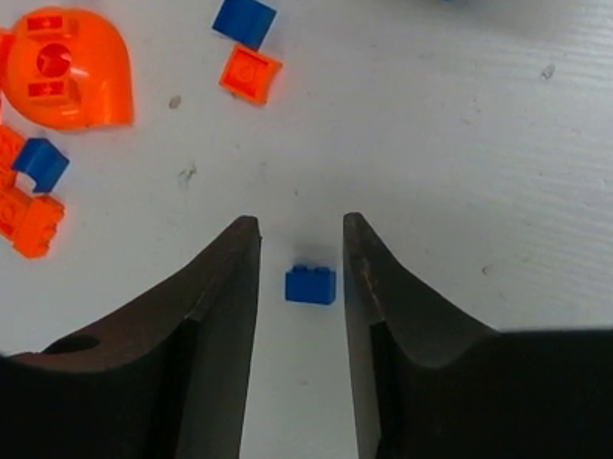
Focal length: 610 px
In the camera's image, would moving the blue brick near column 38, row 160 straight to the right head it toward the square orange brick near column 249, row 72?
Yes.
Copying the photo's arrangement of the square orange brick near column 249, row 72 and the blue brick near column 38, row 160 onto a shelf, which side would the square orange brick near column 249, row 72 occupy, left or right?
Right.
